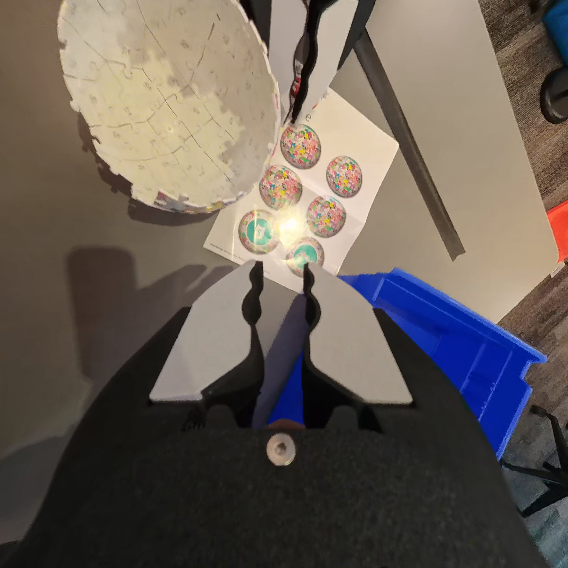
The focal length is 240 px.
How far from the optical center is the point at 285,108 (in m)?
0.222

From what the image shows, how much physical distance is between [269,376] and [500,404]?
25.0cm

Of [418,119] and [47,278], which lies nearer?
[47,278]

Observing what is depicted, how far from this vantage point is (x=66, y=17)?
0.126 metres

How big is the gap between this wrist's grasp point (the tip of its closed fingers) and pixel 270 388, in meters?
0.190

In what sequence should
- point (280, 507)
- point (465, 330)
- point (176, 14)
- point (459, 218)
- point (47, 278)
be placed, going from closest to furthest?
point (280, 507)
point (176, 14)
point (47, 278)
point (465, 330)
point (459, 218)

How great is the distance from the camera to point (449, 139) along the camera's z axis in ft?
0.983

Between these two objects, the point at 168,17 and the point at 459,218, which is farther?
the point at 459,218

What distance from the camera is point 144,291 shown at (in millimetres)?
231

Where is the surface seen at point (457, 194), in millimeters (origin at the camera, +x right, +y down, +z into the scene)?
(229, -118, 314)

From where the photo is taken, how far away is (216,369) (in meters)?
0.069

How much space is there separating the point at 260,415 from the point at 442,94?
17.40 inches

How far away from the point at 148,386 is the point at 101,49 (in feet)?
0.708

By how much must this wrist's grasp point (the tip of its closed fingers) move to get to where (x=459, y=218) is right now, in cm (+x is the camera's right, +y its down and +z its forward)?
(23.7, -7.8, 17.7)

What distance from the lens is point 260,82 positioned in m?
0.164

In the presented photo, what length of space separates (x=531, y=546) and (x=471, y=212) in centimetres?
38.1

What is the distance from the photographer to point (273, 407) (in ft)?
0.927

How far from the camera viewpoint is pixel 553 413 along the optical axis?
1.530m

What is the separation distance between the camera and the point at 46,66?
19.1cm

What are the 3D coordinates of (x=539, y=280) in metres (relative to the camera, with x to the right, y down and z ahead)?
(0.401, -0.006, 0.374)

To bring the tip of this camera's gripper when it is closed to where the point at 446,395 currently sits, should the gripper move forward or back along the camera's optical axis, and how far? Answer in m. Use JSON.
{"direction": "back", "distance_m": 0.079}

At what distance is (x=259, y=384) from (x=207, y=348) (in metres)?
0.022

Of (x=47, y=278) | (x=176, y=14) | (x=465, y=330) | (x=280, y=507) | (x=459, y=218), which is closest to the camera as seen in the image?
(x=280, y=507)

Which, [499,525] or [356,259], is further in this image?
[356,259]

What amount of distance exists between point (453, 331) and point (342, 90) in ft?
1.013

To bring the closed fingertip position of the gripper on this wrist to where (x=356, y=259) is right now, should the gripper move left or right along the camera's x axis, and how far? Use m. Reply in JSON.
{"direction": "right", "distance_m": 0.088}

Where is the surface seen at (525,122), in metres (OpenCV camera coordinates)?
(1.192, -0.799, 1.176)
